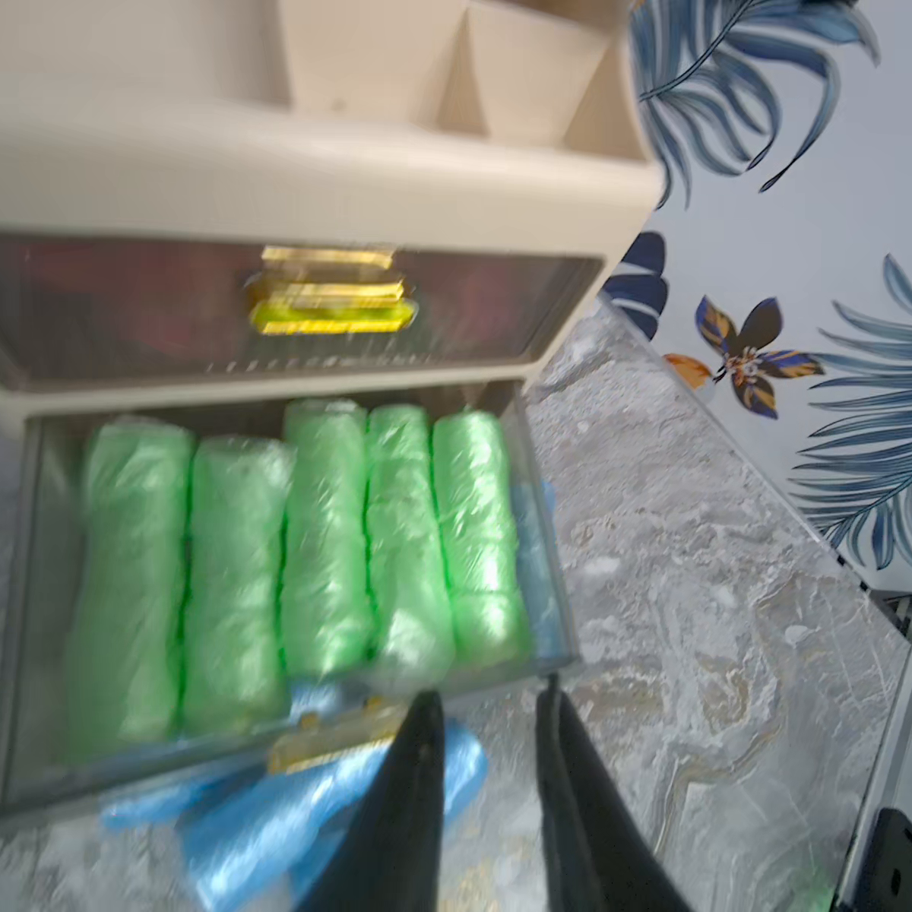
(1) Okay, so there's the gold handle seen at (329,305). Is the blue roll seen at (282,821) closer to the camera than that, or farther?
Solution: farther
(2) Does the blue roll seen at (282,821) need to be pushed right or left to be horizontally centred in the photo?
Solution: right
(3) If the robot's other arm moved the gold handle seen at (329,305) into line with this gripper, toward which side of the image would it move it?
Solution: right
